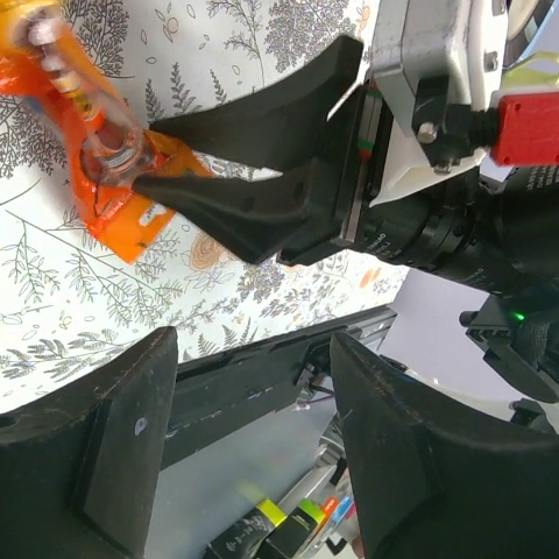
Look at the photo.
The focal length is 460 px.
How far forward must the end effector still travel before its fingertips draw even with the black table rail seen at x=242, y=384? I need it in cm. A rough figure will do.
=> Roughly 17 cm.
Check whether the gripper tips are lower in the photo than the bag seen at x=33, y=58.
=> Yes.
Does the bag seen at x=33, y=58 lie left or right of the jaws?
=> Left.
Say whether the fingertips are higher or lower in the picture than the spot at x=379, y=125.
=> Lower.
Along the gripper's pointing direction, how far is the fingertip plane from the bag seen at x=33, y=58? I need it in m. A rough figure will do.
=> Roughly 0.07 m.
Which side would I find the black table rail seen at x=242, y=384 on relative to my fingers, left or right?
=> Left.
